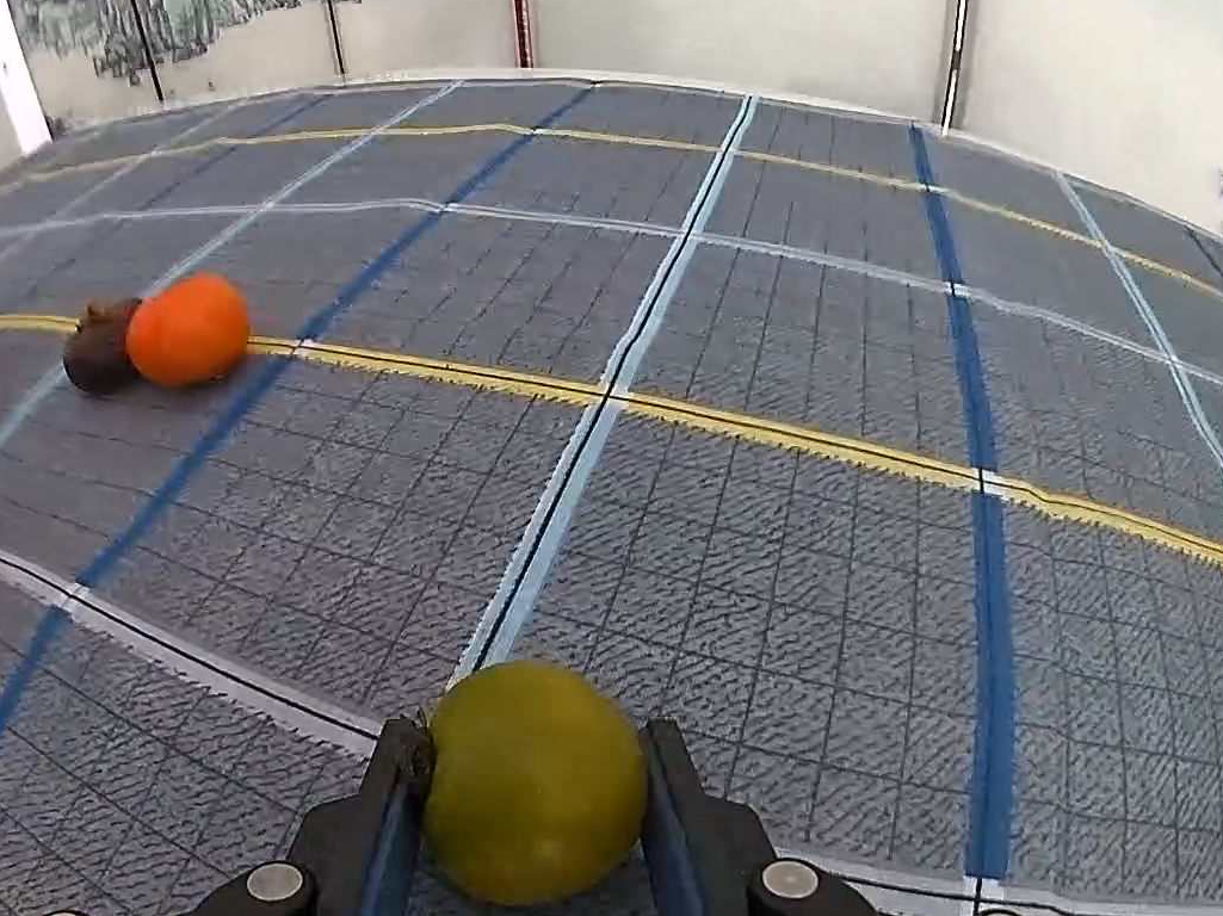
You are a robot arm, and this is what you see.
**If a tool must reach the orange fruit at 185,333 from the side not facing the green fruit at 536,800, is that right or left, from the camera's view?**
left

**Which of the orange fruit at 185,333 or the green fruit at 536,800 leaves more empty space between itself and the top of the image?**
the green fruit

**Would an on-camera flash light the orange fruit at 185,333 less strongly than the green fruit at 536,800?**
yes

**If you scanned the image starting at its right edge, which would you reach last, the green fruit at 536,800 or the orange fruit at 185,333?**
the orange fruit

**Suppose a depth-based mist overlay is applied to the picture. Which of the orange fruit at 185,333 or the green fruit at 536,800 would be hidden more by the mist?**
the orange fruit

